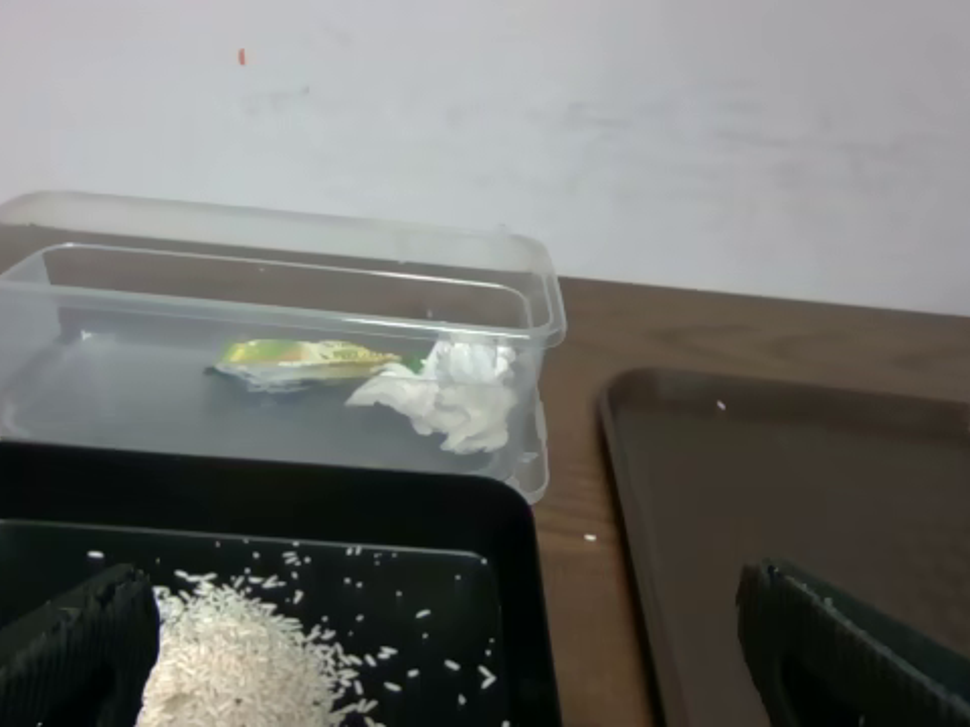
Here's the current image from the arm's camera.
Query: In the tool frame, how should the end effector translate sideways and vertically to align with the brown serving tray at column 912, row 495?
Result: The alignment correction needed for the brown serving tray at column 912, row 495 in the tool frame is 27.6 centimetres right and 16.6 centimetres down.
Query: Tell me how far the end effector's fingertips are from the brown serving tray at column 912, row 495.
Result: About 40.2 centimetres from the brown serving tray at column 912, row 495.
